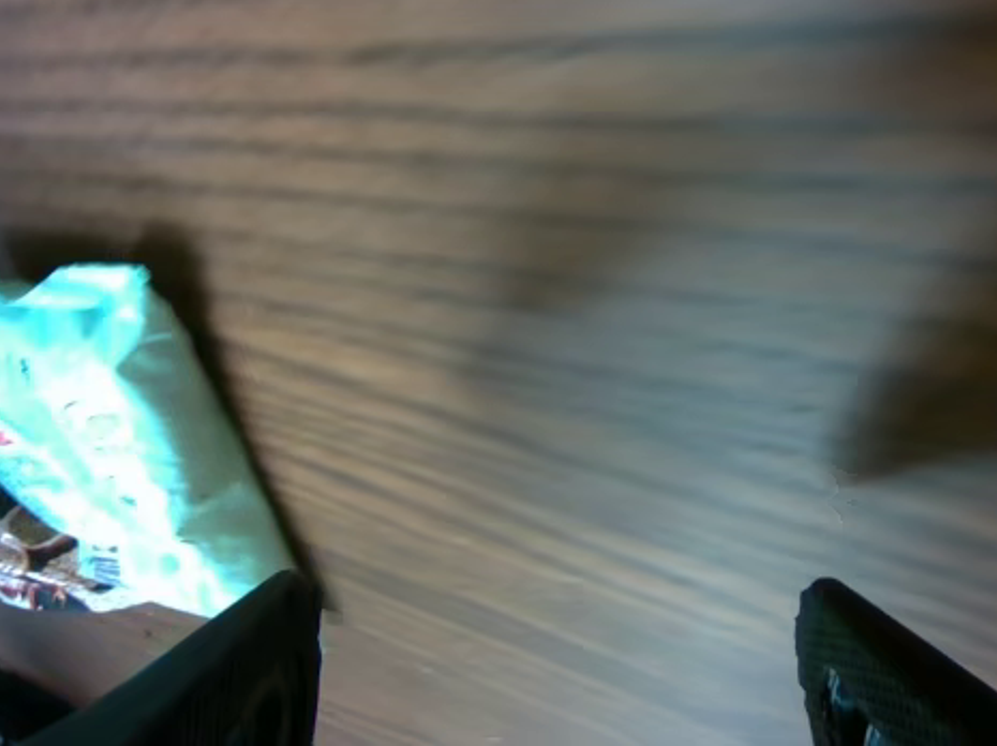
* **lateral gap from the gripper to the green packet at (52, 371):** 96 mm left.
* **depth to the green packet:** 125 mm.
